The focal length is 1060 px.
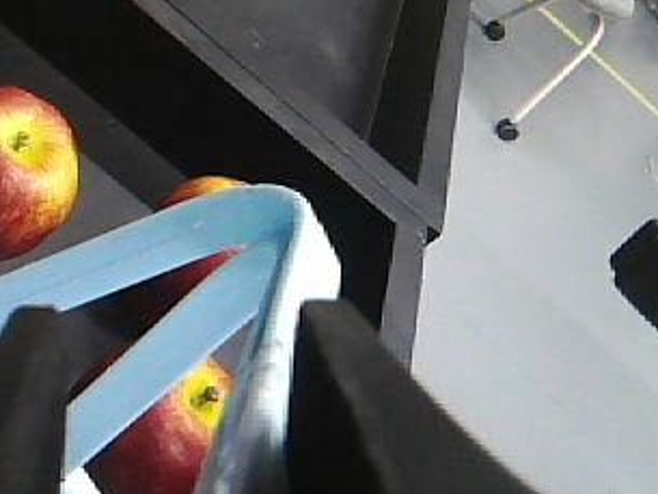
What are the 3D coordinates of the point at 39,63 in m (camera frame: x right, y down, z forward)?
(-0.168, -0.106, 0.609)

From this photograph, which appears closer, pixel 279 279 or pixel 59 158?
pixel 279 279

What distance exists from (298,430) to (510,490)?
0.032 meters

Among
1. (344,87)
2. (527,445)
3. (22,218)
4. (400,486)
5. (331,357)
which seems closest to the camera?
(400,486)

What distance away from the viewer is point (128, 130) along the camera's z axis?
629 millimetres

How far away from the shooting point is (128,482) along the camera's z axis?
1.419 feet

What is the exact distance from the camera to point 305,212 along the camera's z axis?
179 millimetres

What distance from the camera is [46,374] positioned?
0.328ft

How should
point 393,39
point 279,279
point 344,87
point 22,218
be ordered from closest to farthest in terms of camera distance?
1. point 279,279
2. point 22,218
3. point 344,87
4. point 393,39

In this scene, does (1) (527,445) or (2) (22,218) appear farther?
(1) (527,445)

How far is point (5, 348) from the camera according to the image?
0.104 metres

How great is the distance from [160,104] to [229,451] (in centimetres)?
52.2

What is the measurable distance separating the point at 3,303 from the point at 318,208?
41.3 centimetres

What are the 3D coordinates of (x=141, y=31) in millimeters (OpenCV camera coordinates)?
(-105, -121, 593)

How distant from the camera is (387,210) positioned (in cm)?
63.6

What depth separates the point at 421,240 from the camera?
0.649 meters

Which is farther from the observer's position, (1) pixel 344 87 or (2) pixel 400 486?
(1) pixel 344 87

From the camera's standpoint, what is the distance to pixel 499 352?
2.352 meters

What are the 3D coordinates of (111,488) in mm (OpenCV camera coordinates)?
(-87, 96, 439)

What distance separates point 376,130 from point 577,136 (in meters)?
2.673

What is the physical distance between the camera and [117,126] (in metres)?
0.625

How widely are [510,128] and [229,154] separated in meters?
2.443

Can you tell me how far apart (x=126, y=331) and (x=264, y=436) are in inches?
17.18
